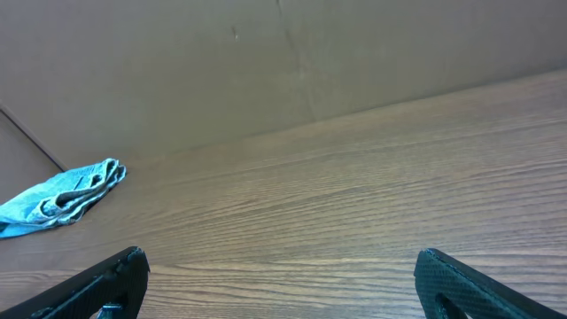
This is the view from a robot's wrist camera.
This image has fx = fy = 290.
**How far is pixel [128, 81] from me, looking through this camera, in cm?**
Approximately 66.7 centimeters

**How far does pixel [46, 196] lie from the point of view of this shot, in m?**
Approximately 0.682 meters

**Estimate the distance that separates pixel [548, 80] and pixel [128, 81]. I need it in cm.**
Approximately 82.5 centimeters

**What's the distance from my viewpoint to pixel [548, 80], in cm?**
Approximately 47.0 centimeters

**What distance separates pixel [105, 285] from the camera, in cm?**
Approximately 7.3 centimeters

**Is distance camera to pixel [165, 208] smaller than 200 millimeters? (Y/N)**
N

